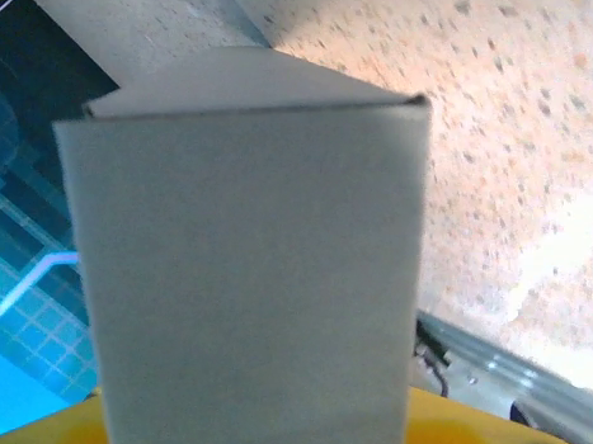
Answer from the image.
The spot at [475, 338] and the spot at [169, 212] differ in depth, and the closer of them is the spot at [169, 212].
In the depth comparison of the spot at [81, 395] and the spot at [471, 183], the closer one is the spot at [471, 183].
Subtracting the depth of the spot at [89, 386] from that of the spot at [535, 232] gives -57.4 centimeters.
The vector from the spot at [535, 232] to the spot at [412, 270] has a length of 15.6 centimeters.
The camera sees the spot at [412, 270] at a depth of 5.0 centimeters.
